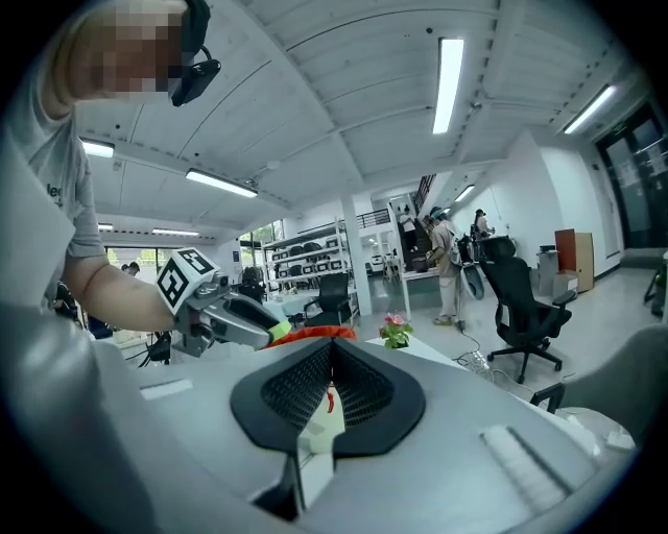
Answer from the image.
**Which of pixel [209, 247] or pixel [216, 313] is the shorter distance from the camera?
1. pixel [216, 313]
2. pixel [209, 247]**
1

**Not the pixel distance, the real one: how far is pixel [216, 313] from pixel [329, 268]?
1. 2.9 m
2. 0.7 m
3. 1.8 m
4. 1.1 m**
1

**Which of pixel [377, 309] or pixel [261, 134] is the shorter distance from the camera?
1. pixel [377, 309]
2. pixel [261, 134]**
2

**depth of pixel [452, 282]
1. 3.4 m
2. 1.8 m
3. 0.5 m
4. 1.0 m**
2

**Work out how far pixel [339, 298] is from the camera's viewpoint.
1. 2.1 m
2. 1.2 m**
1

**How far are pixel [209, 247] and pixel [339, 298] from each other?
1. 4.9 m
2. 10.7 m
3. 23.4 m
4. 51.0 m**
1

